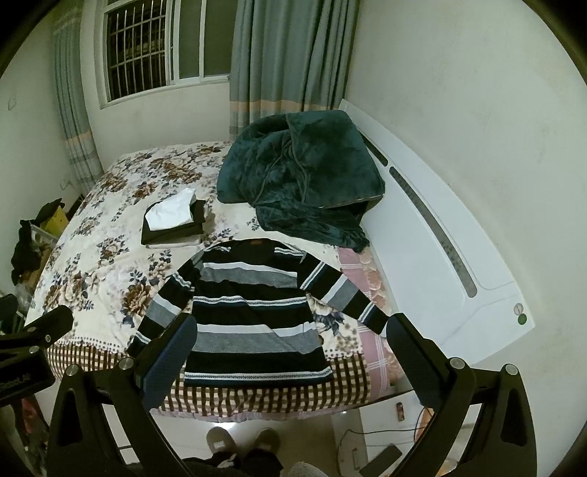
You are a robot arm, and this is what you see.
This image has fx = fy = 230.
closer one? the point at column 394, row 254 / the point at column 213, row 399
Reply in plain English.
That would be the point at column 213, row 399.
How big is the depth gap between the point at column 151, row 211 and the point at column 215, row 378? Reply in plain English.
Around 270 mm deeper.
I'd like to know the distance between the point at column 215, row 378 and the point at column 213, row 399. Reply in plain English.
They're about 74 mm apart.
